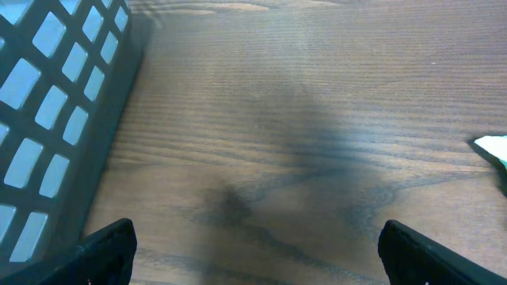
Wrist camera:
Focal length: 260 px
> In the wrist camera image, what side-to-side and up-down translation aligns the tool tip with the grey basket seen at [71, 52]? Answer in centimeters. Round it.
12cm left / 5cm up
> so is the pale green packet left of the tool tip or what
No
> In the direction the gripper is pointing, how far off is the pale green packet? Answer in centimeters. Round it.
9cm
> How far does the arm still need to advance before the fingertips are even with the grey basket? Answer in centimeters. Round it.
10cm
